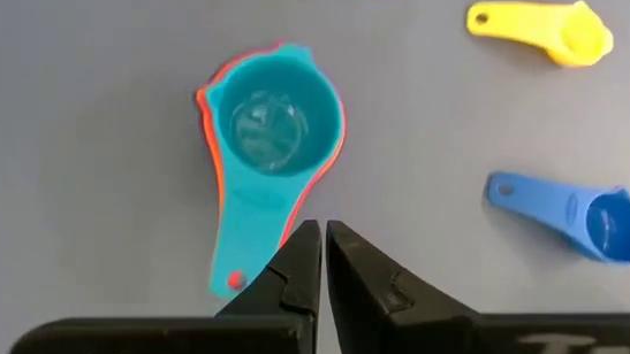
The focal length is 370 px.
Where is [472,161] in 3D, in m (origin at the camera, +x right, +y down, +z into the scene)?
(0.126, -0.012, 0.309)

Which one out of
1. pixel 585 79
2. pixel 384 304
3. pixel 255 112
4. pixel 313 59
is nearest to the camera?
pixel 384 304

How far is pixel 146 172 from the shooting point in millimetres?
233

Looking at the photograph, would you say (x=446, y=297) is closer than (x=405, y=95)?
Yes

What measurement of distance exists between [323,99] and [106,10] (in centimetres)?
15.9

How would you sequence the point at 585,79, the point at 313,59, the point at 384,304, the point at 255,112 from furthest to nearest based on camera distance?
the point at 585,79
the point at 313,59
the point at 255,112
the point at 384,304

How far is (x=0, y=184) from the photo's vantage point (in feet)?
0.68

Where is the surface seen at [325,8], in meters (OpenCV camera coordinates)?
(0.008, -0.130, 0.290)

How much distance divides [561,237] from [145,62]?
0.35 meters

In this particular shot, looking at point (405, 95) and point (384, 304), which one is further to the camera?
point (405, 95)

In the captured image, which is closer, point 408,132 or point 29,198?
point 29,198

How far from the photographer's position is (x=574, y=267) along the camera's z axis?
323mm

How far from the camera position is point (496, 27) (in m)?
0.33

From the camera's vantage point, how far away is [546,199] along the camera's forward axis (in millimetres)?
302

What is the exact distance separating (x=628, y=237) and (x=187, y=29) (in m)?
0.38

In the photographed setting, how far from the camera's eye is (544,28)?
327 millimetres

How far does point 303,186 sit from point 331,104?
49 mm

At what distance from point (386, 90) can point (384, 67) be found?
0.02 m

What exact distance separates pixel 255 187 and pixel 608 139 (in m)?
0.35

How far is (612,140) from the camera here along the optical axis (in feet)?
1.18

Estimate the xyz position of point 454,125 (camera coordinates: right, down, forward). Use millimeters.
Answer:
(112, -41, 309)

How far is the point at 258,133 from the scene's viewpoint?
0.23 metres

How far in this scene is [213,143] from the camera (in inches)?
7.33
